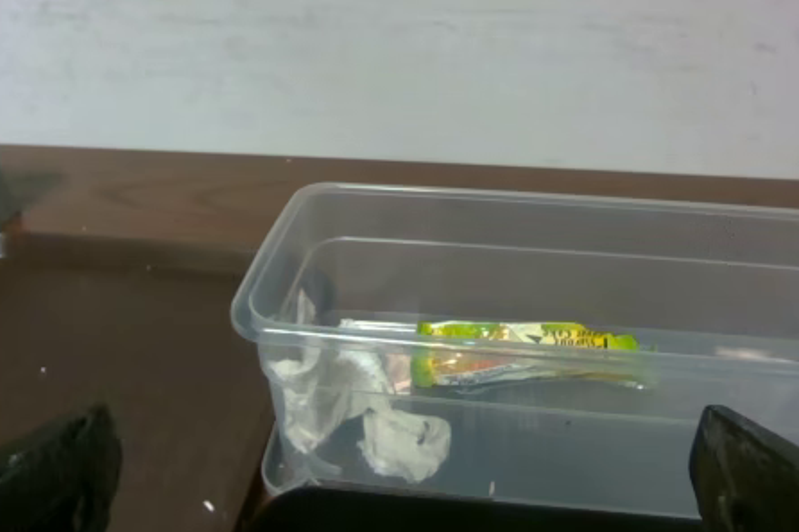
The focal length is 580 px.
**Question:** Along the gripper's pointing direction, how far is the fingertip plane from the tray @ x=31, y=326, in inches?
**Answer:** Approx. 9.5 in.

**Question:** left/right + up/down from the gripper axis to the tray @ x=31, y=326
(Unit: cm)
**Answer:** 23.7 cm to the left; 13.2 cm down.

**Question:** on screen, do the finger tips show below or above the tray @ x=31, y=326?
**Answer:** Below.

